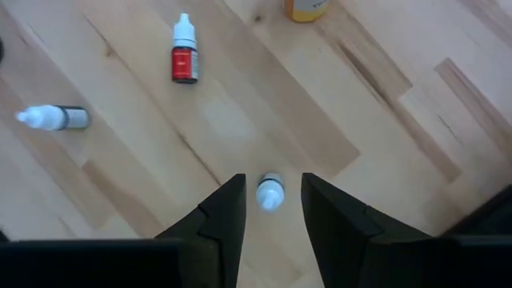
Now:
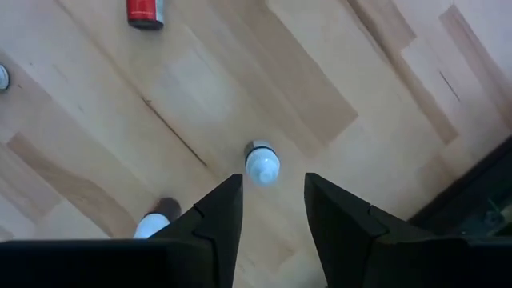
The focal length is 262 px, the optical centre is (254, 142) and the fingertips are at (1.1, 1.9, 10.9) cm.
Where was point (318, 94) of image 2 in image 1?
[323, 134]
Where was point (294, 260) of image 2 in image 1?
[303, 281]
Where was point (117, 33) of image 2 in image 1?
[163, 87]
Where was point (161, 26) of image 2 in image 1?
[195, 81]
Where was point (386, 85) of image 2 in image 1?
[385, 127]
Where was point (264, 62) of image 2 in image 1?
[276, 107]
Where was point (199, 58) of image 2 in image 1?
[224, 103]
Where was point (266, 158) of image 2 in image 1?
[270, 187]
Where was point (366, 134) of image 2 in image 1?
[368, 170]
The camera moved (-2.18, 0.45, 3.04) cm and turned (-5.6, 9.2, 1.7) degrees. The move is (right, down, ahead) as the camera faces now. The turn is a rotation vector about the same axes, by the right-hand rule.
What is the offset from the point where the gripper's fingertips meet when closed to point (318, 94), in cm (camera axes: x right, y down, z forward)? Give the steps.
Same point in image 1: (323, 134)
Lens distortion: small
Corrected for the turn = (323, 134) rotated by (5.6, -9.2, -1.7) degrees = (279, 107)
Disparity in x = 279 - 318 = -39 px
Pixels from centre = 279 - 254 = 25 px
Depth = (focal length * move right - pixels from centre * move ahead) / disparity = (262 * (-2.18) - 25 * 3.04) / (-39) = (-571.16 - 76) / (-39) = -647.16 / (-39) = 16.6 cm
Right of the camera = (x - centre x) * depth / focal length = (318 - 254) * 16.6 / 262 = 4.1 cm
Down from the camera = (y - centre y) * depth / focal length = (94 - 142) * 16.6 / 262 = -3.0 cm
Offset = (right, down, depth) - fingertips = (4.1, -3.0, 16.6) - (1.1, 1.9, 10.9) = (3.0, -4.9, 5.7) cm
Would the fingertips close on that exact spot? no
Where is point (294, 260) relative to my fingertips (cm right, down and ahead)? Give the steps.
Same point in image 1: (303, 281)
Lens distortion: small
Corrected for the turn = (303, 281) rotated by (5.6, -9.2, -1.7) degrees = (263, 247)
Disparity in x = 263 - 294 = -31 px
Pixels from centre = 263 - 254 = 9 px
Depth = (focal length * move right - pixels from centre * move ahead) / disparity = (262 * (-2.18) - 9 * 3.04) / (-31) = (-571.16 - 27.36) / (-31) = -598.52 / (-31) = 19.3 cm
Right of the camera = (x - centre x) * depth / focal length = (294 - 254) * 19.3 / 262 = 2.9 cm
Down from the camera = (y - centre y) * depth / focal length = (260 - 142) * 19.3 / 262 = 8.7 cm
Offset = (right, down, depth) - fingertips = (2.9, 8.7, 19.3) - (1.1, 1.9, 10.9) = (1.8, 6.8, 8.4) cm
Would the fingertips close on that exact spot? no
